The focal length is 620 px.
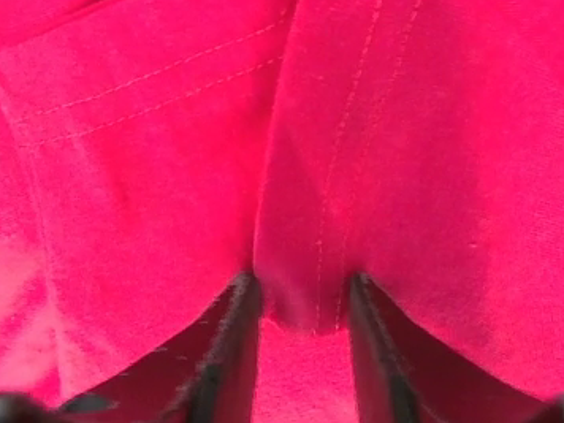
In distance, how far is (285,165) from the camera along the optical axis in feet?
0.47

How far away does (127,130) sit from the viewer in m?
0.15

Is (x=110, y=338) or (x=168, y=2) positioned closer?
(x=168, y=2)

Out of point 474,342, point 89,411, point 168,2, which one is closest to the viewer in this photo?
point 89,411

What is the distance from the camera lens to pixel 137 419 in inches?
2.69

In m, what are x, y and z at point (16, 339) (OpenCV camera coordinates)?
(-0.071, 0.035, 0.170)

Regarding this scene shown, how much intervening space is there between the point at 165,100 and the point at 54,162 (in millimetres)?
31

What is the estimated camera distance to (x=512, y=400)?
74 millimetres

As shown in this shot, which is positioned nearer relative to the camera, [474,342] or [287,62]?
[287,62]

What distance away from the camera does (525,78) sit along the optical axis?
13.4cm

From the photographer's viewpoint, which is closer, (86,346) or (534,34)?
(534,34)

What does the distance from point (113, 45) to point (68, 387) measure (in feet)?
0.30

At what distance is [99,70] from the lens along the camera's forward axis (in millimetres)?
140

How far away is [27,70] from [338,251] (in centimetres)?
8.3

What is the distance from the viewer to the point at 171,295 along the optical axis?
0.16m

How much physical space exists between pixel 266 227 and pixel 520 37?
0.234 ft

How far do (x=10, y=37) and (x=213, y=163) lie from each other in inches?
2.05

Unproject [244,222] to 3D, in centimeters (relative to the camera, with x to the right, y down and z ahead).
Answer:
(-0.9, 0.3, 15.3)

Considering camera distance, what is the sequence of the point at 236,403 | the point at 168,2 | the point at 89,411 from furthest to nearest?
the point at 168,2, the point at 236,403, the point at 89,411

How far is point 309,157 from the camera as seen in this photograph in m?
0.14

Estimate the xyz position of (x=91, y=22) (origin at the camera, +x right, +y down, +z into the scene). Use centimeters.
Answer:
(-4.2, -4.1, 13.7)

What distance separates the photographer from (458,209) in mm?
147
